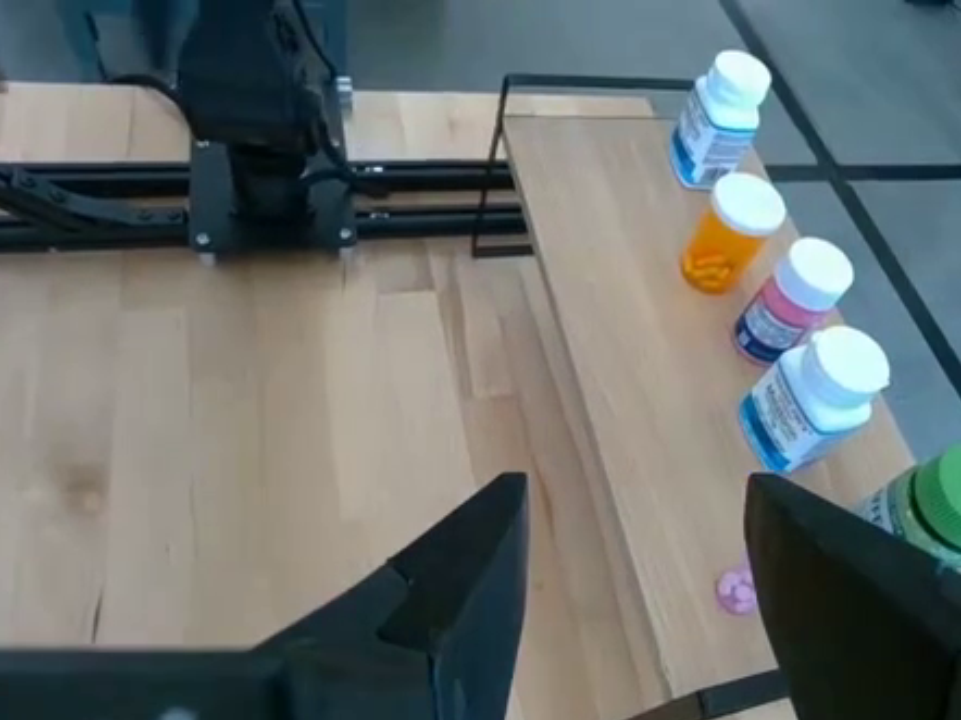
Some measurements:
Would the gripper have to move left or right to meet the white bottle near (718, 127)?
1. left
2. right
2.

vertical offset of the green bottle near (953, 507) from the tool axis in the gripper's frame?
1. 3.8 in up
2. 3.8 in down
2.

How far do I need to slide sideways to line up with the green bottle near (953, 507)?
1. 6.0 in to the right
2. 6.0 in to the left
1.

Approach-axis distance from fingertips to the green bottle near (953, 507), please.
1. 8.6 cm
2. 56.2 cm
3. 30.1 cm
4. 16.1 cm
4.

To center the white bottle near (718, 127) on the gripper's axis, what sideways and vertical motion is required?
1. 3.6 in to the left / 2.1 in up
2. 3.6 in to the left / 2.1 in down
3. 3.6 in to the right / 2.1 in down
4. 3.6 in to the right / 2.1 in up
4.

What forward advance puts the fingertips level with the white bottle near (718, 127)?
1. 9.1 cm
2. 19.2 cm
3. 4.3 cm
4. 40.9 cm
4.

